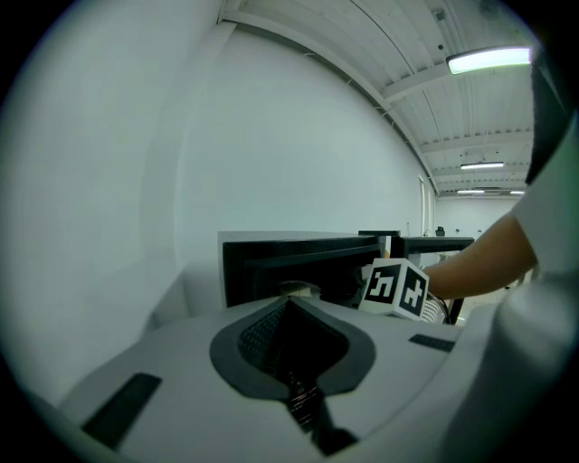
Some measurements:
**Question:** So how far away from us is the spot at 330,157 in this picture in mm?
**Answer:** Roughly 834 millimetres

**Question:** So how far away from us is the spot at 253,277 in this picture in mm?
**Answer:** Roughly 147 millimetres

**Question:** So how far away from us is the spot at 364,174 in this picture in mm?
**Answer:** Roughly 1030 millimetres

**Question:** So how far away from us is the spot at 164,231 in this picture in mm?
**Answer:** Roughly 423 millimetres

